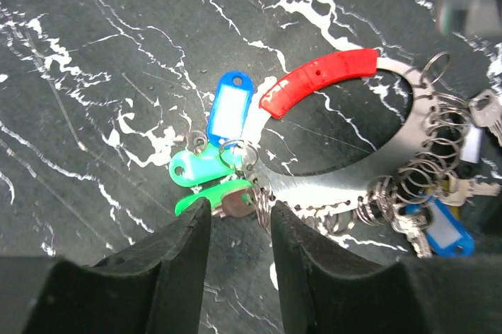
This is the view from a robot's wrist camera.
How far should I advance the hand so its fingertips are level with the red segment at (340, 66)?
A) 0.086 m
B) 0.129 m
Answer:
A
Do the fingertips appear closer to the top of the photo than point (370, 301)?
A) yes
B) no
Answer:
A
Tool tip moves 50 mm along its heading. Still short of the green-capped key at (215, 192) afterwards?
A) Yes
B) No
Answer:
B
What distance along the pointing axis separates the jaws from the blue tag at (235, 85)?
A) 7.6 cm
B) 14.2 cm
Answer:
A
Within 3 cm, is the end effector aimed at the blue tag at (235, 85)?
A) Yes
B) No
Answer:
A
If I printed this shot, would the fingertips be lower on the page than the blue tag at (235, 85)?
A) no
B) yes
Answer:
B
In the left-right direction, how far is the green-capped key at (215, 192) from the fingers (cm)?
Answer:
Left 1.4 cm
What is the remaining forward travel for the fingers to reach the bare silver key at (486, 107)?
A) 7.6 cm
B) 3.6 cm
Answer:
A
